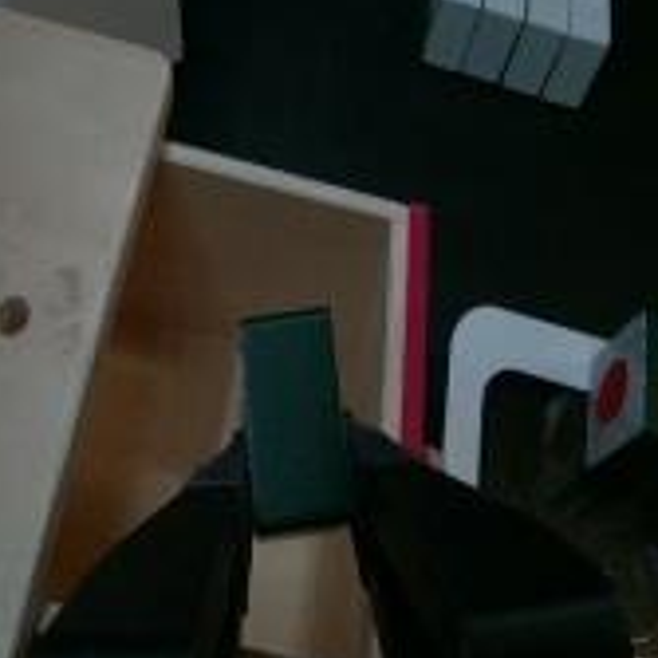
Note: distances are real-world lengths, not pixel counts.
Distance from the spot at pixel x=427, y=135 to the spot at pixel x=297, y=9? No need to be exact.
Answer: It comes to 0.09 m.
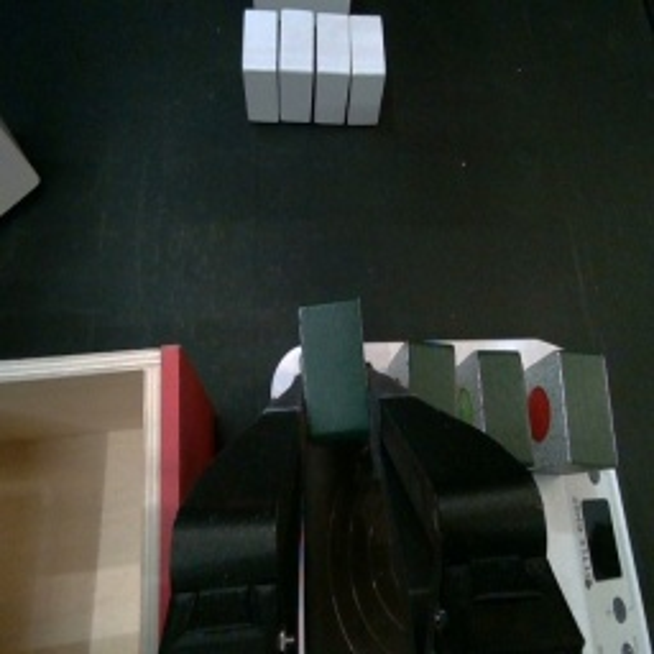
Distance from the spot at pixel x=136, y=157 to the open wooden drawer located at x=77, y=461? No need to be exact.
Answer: It comes to 0.15 m.
